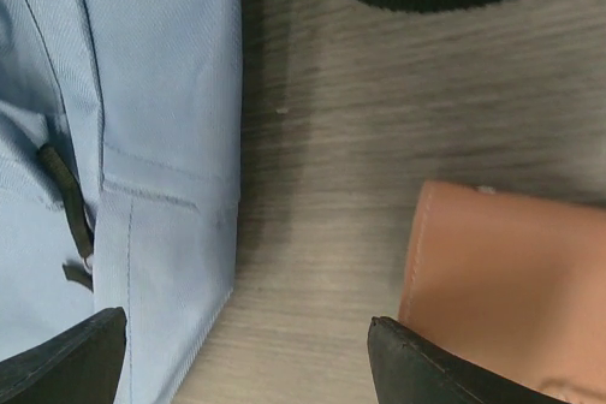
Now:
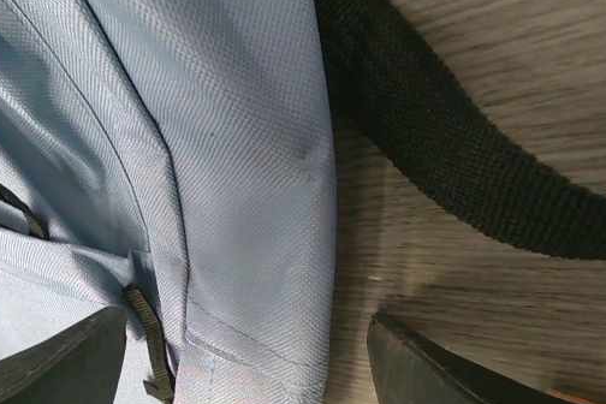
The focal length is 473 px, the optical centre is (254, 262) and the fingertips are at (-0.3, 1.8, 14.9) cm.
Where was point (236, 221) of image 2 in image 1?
[147, 39]
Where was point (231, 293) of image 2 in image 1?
[145, 125]
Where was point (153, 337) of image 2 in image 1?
[70, 198]
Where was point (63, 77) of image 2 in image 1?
out of view
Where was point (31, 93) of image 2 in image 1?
out of view
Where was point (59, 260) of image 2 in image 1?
out of view
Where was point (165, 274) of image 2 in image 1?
[80, 123]
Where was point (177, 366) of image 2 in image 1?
[95, 221]
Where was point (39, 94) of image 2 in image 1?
out of view
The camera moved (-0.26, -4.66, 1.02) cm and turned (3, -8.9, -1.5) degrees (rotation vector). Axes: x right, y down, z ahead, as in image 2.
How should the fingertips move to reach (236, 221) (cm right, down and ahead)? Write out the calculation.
Same point in image 1: (147, 39)
Lens distortion: small
Corrected for the turn = (147, 39) rotated by (-3, 8.9, 1.5) degrees = (229, 71)
Shift in y = 71 - 221 = -150 px
Pixels from centre = 71 - 262 = -191 px
Depth = (focal length * move down - pixels from centre * move ahead) / shift = (473 * (-4.66) - (-191) * 1.02) / (-150) = (-2204.18 - (-194.82)) / (-150) = -2009.36 / (-150) = 13.4 cm
Right of the camera = (x - centre x) * depth / focal length = (236 - 254) * 13.4 / 473 = -0.5 cm
Down from the camera = (y - centre y) * depth / focal length = (221 - 262) * 13.4 / 473 = -1.2 cm
Offset = (right, down, depth) - fingertips = (-0.5, -1.2, 13.4) - (-0.3, 1.8, 14.9) = (-0.2, -3.0, -1.5) cm
Between the fingers? no
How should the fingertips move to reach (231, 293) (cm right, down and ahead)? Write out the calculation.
Same point in image 1: (145, 125)
Lens distortion: small
Corrected for the turn = (145, 125) rotated by (-3, 8.9, 1.5) degrees = (224, 152)
Shift in y = 152 - 293 = -141 px
Pixels from centre = 152 - 262 = -110 px
Depth = (focal length * move down - pixels from centre * move ahead) / shift = (473 * (-4.66) - (-110) * 1.02) / (-141) = (-2204.18 - (-112.2)) / (-141) = -2091.98 / (-141) = 14.8 cm
Right of the camera = (x - centre x) * depth / focal length = (231 - 254) * 14.8 / 473 = -0.7 cm
Down from the camera = (y - centre y) * depth / focal length = (293 - 262) * 14.8 / 473 = 1.0 cm
Offset = (right, down, depth) - fingertips = (-0.7, 1.0, 14.8) - (-0.3, 1.8, 14.9) = (-0.4, -0.8, -0.1) cm
Between the fingers? maybe
